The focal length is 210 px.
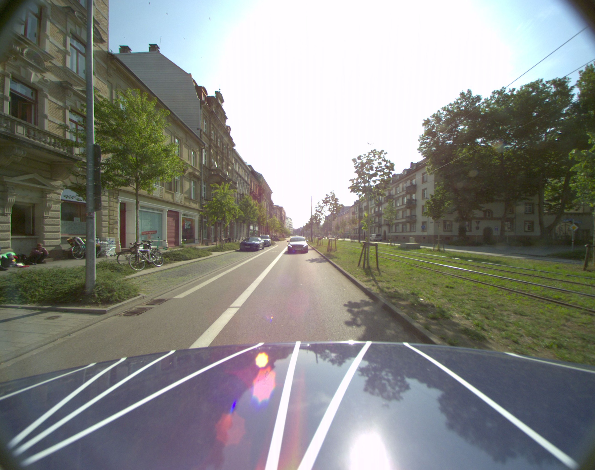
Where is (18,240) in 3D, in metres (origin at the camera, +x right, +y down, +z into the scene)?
(-11.77, 0.15, 8.78)

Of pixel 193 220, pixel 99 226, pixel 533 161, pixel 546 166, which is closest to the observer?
pixel 99 226

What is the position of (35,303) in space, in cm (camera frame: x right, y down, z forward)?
(-592, 148, 470)

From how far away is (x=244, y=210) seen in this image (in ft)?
92.1

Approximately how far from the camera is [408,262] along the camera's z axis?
11838 mm

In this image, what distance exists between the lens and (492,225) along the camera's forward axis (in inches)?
1459

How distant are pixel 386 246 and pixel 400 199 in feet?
95.6

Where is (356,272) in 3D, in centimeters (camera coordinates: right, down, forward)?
(232, 141, 839)

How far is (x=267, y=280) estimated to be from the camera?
26.1 feet

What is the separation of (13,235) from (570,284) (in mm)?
21652

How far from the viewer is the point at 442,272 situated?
8.96 meters

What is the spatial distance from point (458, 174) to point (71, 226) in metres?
41.7

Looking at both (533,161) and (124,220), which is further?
(533,161)

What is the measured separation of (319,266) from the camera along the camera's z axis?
10.6 metres

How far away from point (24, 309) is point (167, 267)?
5.60 m

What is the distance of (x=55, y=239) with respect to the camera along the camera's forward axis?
1000cm

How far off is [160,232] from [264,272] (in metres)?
13.5

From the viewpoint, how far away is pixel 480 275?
8.27 meters

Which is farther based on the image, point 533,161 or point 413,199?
point 413,199

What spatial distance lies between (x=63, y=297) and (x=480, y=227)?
163 feet

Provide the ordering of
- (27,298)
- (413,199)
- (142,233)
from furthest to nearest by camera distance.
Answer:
(413,199)
(142,233)
(27,298)

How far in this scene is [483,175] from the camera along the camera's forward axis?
2570 centimetres

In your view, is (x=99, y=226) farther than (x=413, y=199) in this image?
No
